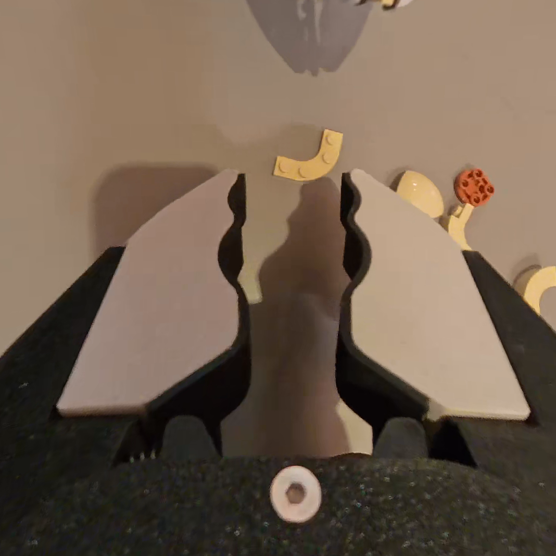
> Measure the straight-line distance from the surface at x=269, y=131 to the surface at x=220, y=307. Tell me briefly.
The distance of the surface at x=269, y=131 from the surface at x=220, y=307 is about 10.3 cm.
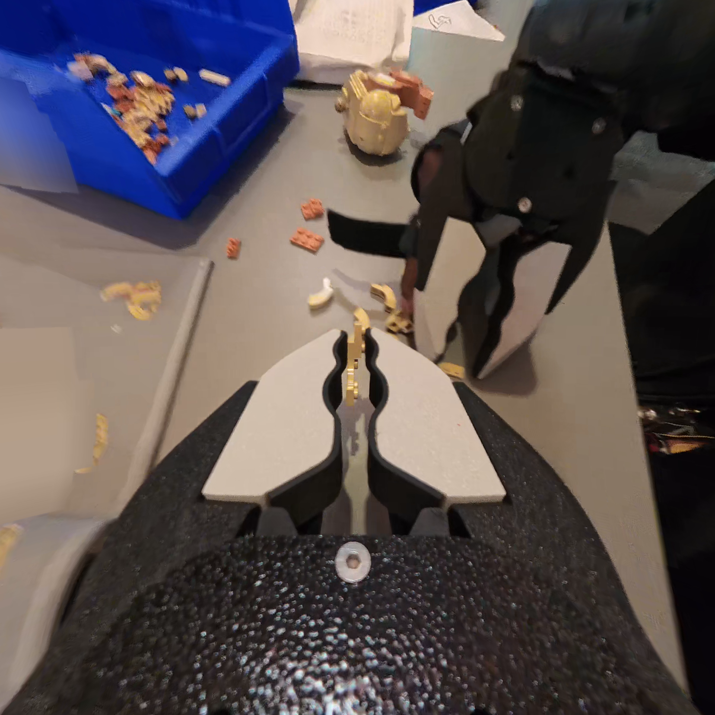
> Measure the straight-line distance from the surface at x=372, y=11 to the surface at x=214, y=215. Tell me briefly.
The distance of the surface at x=372, y=11 from the surface at x=214, y=215 is about 28.8 cm.
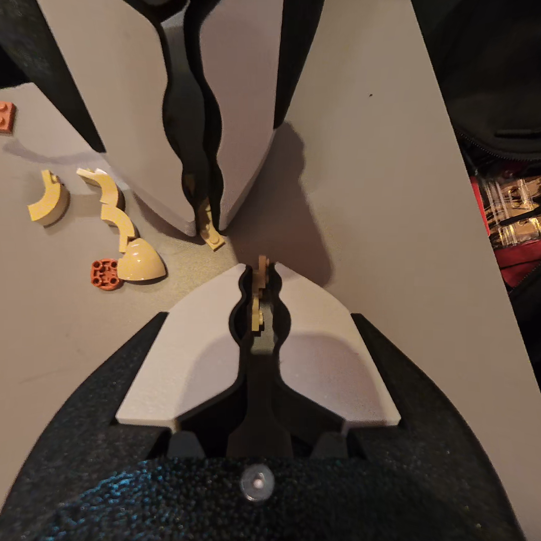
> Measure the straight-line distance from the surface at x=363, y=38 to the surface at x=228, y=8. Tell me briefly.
The distance of the surface at x=363, y=38 from the surface at x=228, y=8 is about 14.5 cm.
